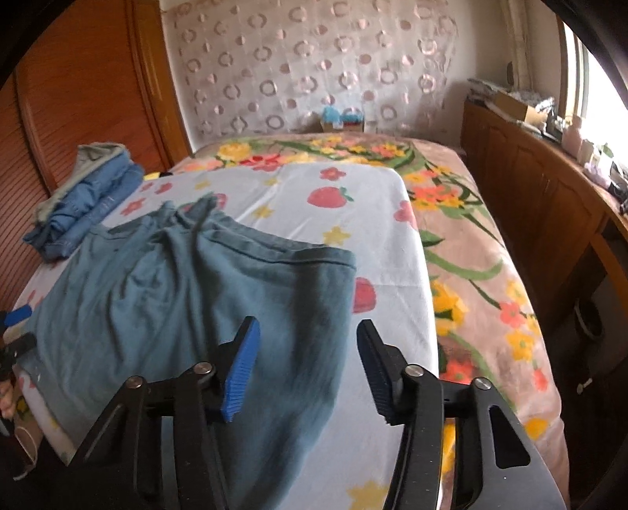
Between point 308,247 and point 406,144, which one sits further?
point 406,144

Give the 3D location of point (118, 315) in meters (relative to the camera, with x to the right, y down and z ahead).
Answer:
(-0.174, 0.051, 0.168)

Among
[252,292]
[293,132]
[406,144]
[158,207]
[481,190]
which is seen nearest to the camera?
[252,292]

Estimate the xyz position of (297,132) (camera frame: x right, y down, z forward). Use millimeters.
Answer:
(-87, -1097, 1869)

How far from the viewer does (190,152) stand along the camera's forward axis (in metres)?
2.051

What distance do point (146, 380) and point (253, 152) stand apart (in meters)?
1.245

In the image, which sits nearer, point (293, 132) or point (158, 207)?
point (158, 207)

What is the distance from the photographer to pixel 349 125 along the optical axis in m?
1.588

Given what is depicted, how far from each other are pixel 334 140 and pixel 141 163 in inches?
41.38

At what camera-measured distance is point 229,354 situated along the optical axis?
86mm

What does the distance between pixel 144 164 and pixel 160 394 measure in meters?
1.366

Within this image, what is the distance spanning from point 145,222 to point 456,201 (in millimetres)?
859

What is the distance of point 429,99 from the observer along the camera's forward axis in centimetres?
139.3

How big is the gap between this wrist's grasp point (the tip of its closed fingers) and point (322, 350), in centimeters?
2.6

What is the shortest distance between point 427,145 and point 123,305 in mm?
1413

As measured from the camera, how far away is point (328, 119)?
1649 millimetres

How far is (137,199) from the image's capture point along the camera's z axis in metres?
0.360

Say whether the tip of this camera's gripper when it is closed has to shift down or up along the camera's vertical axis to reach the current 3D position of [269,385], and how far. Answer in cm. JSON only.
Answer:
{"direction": "down", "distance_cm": 3.9}

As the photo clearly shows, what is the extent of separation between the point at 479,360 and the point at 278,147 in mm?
1240

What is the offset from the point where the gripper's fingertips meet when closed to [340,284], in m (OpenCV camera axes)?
(0.022, -0.019, 0.043)

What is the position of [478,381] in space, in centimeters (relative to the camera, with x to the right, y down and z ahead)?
(6.1, 4.4, 6.2)

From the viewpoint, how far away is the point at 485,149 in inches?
47.51

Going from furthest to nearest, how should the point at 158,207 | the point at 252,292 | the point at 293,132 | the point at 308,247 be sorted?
1. the point at 293,132
2. the point at 158,207
3. the point at 308,247
4. the point at 252,292

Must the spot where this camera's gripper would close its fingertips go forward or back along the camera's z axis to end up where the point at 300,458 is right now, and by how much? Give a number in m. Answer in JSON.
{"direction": "back", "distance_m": 0.032}

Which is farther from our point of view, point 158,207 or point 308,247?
point 158,207

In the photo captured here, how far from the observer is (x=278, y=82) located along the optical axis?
1.551m

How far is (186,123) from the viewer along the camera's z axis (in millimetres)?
1871
